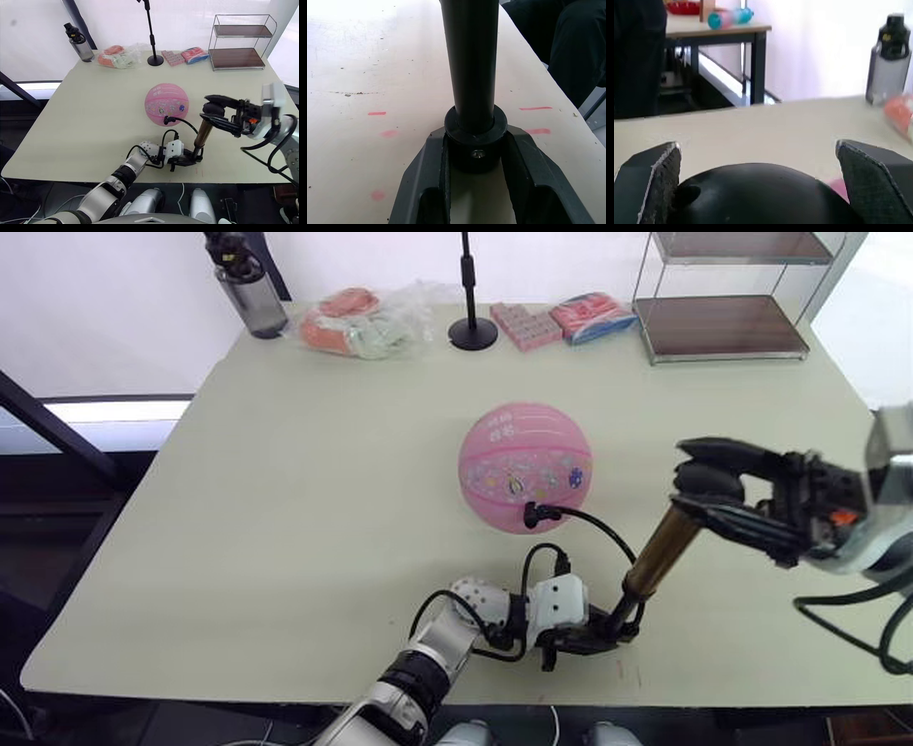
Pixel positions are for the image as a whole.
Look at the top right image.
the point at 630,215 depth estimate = 6.2 centimeters.
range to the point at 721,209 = 7.5 centimeters.
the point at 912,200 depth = 6.9 centimeters.
